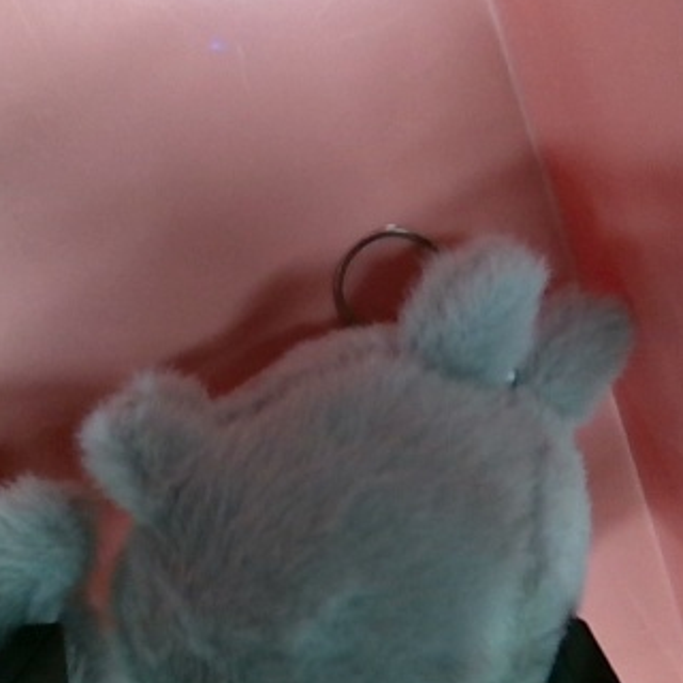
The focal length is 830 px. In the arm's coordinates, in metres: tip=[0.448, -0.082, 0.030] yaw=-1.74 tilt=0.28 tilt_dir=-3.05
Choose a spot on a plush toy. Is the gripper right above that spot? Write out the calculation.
Plush toy: at (346, 588)
Spot straight below the gripper: (304, 636)
Offset right in the picture ≈ 0.006 m
Offset up in the picture ≈ 0.034 m
Picture right, in the arm's axes = (cos(yaw), sin(yaw)) = (cos(-1.74), sin(-1.74)) = (-0.168, -0.986)
Picture up, in the arm's axes = (-sin(yaw), cos(yaw)) = (0.986, -0.168)
Move = offset right × picture right + offset up × picture up = 0.006 × (-0.168, -0.986) + 0.034 × (0.986, -0.168) = (0.033, -0.012) m
New position = tip + move = (0.448, -0.082) + (0.033, -0.012) = (0.481, -0.094) m
Distance to move = √(0.033² + (-0.012)²) = 0.035 m
Lined up (within 0.02 m)? 0.035 ≥ 0.02, so no
